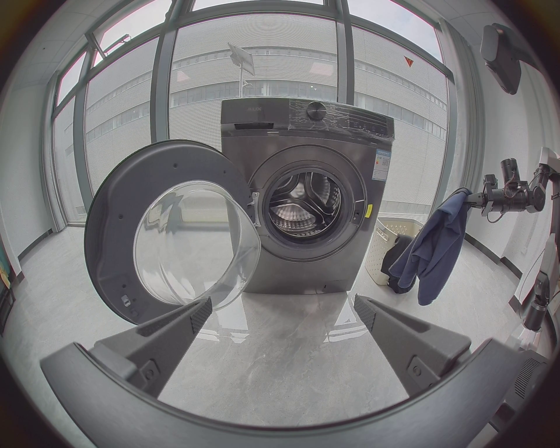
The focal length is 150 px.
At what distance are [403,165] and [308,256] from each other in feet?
4.760

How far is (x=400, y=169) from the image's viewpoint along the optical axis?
121.7 cm

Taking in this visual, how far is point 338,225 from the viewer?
57.7 cm

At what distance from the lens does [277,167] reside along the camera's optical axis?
475 millimetres

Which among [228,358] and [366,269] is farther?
[366,269]

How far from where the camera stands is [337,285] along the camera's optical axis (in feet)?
2.345

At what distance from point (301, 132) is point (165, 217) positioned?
0.424 m

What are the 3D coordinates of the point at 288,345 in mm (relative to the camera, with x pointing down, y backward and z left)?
(493, -508, -35)

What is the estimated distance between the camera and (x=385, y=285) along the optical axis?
775 millimetres

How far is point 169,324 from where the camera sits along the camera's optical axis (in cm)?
5.5

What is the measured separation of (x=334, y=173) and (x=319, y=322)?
63.2cm

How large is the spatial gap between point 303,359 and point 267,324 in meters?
0.213

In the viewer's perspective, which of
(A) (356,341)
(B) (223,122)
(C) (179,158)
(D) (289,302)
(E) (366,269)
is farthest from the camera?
(E) (366,269)

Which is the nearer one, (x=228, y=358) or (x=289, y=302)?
(x=228, y=358)

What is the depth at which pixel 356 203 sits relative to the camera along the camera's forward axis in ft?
1.738

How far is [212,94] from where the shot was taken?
36.15 inches

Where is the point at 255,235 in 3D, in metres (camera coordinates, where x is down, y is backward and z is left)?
(0.030, -0.390, 0.062)

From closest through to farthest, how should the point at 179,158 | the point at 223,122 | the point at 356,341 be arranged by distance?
the point at 179,158
the point at 223,122
the point at 356,341

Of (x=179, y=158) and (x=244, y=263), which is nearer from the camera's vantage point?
(x=179, y=158)

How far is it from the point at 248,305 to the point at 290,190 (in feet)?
1.905

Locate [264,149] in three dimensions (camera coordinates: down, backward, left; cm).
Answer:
(-23.2, -44.4, 4.9)

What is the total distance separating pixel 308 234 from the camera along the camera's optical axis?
2.208ft

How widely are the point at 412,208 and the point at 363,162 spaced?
62.56 inches
